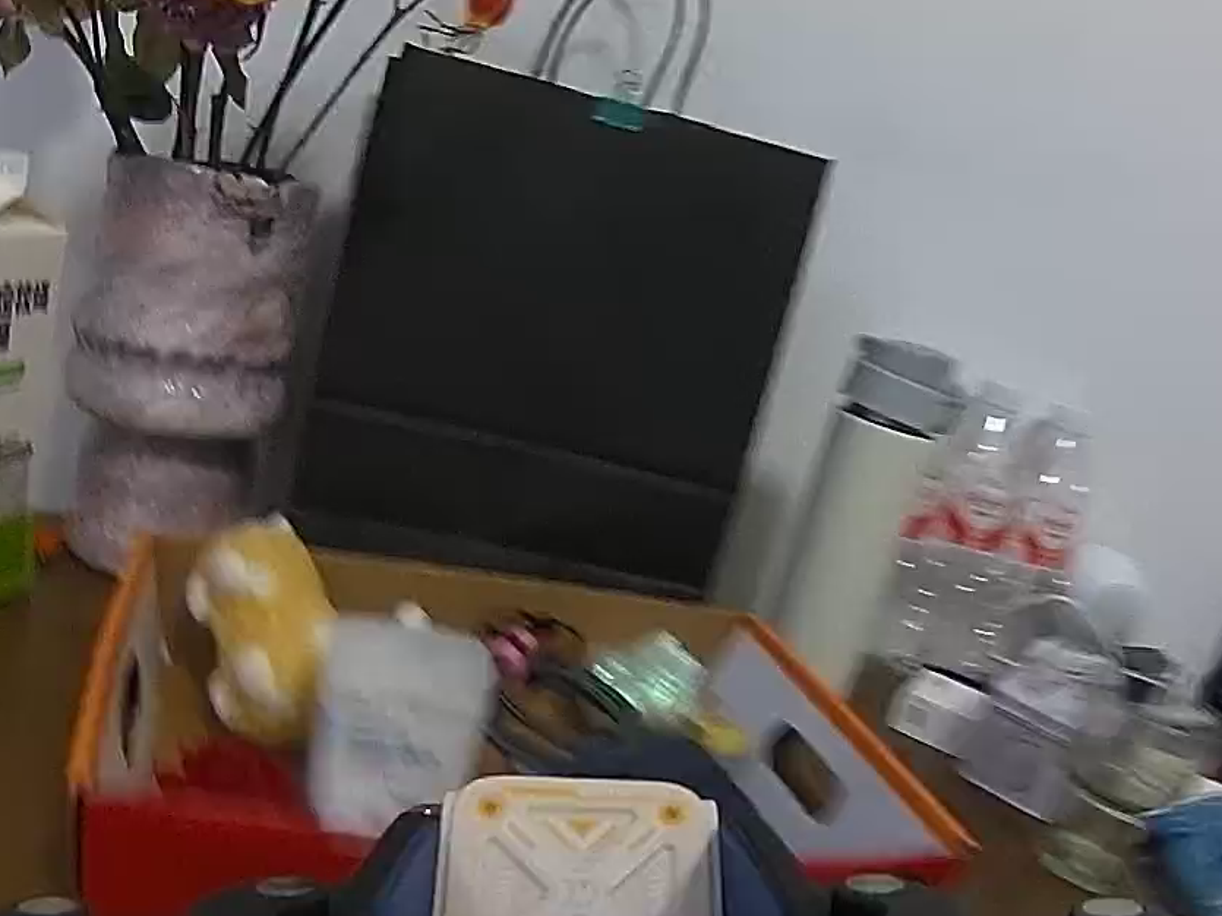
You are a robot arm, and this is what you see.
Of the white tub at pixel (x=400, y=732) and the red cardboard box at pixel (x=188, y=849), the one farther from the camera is the white tub.
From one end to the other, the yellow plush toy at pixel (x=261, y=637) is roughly 9.9 cm.
